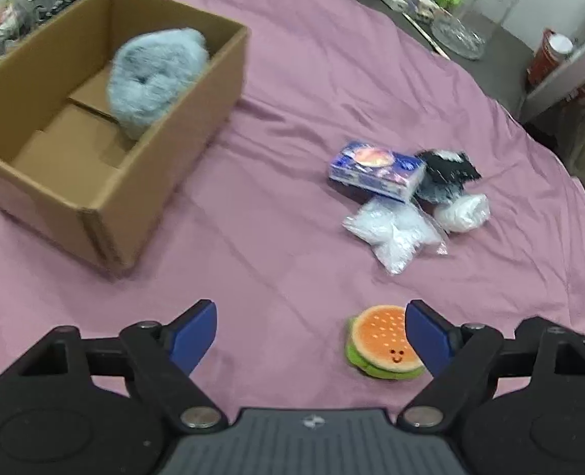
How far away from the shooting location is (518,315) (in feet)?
1.004

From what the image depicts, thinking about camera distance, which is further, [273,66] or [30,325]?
[273,66]

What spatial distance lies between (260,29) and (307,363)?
37.3 cm

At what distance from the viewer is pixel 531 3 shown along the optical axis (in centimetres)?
66.8

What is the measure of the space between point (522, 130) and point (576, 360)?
491mm

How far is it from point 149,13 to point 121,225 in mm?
206

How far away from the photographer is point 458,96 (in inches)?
17.60

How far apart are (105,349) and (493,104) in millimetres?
538

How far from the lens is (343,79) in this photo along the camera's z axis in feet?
1.312

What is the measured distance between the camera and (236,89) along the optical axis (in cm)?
30.6

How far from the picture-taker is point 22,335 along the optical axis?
211 millimetres

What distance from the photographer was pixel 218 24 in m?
0.270

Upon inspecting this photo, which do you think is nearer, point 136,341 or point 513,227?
point 136,341

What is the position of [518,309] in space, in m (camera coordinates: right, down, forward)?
(0.213, 0.071, 0.310)

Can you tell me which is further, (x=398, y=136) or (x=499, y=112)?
(x=499, y=112)

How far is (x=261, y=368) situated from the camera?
240 mm

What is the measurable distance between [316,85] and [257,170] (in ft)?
0.463

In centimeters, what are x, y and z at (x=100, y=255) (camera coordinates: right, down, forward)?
(-11.5, 1.2, 20.7)

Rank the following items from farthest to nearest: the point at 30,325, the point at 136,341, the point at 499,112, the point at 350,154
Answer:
the point at 499,112
the point at 350,154
the point at 30,325
the point at 136,341

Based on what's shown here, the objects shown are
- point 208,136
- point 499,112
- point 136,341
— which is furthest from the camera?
point 499,112

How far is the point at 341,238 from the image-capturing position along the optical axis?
0.305 m

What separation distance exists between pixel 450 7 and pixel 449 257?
0.523 meters

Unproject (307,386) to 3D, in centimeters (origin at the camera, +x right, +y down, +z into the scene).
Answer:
(0.9, 9.9, 24.0)
